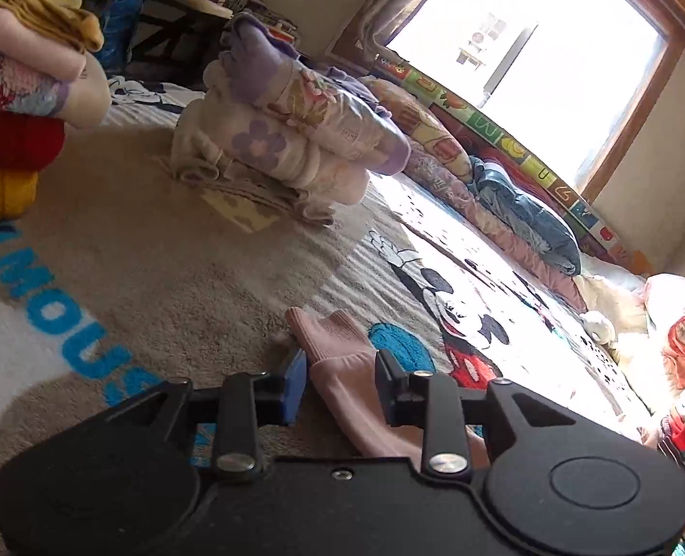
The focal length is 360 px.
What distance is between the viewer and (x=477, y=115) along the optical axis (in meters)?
1.482

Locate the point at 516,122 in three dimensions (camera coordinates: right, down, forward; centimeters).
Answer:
(88.5, -78.8, 155.0)

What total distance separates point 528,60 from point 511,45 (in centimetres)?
11.4

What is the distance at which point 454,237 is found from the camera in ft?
2.816

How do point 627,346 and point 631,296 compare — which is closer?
point 627,346

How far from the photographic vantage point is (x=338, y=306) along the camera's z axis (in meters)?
0.305

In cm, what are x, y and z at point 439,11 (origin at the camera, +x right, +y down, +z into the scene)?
(48.5, -132.8, 137.9)

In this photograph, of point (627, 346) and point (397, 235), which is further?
point (627, 346)

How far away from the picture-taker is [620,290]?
3.792ft

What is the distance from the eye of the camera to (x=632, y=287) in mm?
1204

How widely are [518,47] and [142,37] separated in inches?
67.01

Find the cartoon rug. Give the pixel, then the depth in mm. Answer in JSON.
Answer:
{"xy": [158, 272], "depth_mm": 208}

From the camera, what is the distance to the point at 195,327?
0.194 meters

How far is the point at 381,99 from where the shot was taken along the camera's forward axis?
4.122 ft

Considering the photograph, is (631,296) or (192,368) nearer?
(192,368)

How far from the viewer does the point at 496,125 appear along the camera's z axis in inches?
58.30

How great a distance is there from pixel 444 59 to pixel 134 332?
72.87 inches

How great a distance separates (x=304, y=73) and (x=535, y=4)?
190.4 cm
